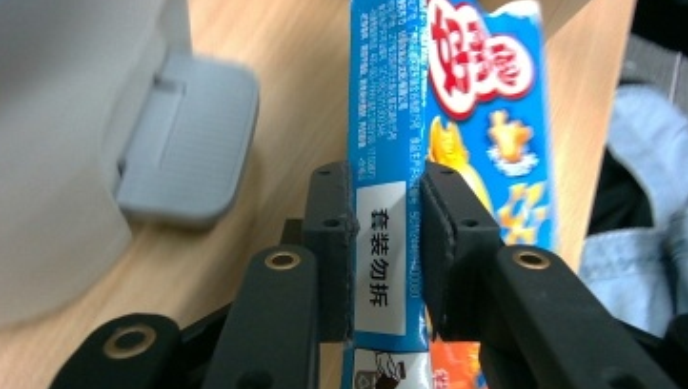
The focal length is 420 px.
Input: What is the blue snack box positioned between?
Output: The two black gripper jaws
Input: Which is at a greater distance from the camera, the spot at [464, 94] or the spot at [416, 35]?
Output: spot at [464, 94]
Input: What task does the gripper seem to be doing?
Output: It seems to be gripping a blue snack box to pick it up or move it.
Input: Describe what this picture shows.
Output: A black gripper holds a blue box with Chinese writing and snack pictures over a wooden surface, with a whitish object with a grey tab on the left and blue denim-like fabric on the right.
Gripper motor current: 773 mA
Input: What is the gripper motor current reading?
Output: The gripper motor current is 773 mA.
